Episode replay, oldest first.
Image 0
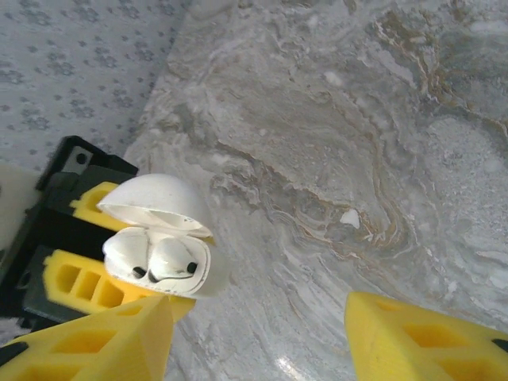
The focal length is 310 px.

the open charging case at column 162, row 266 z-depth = 10.1 cm
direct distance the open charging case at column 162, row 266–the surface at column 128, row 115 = 67.3 cm
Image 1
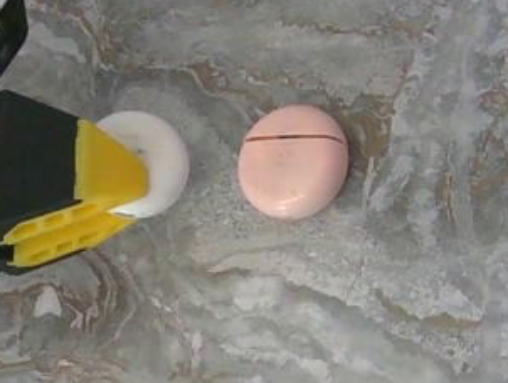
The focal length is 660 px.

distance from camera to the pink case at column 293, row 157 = 28.0 cm
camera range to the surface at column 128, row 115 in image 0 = 69.3 cm
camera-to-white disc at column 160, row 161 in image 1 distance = 28.8 cm
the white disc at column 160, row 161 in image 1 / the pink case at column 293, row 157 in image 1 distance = 5.8 cm
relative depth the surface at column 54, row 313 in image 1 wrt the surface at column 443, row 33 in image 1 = 6.9 cm
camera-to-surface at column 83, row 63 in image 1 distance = 39.9 cm
